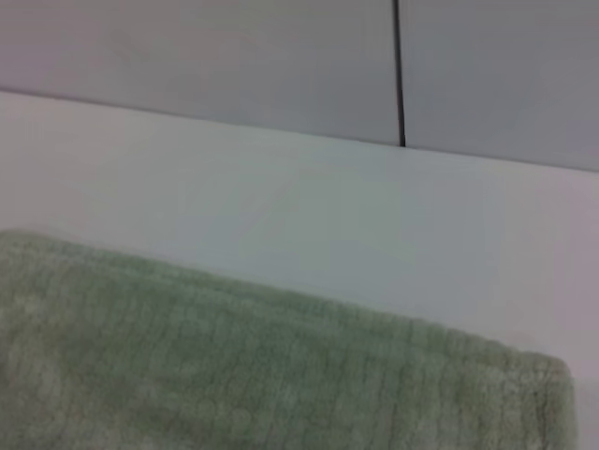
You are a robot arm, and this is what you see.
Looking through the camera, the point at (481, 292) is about 27.9 centimeters away.
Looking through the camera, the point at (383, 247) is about 30.6 centimeters away.
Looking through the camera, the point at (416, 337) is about 26.4 centimeters away.
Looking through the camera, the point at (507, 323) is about 26.6 centimeters away.
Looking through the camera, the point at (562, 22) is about 25.7 centimeters away.
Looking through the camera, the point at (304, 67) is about 33.1 centimeters away.
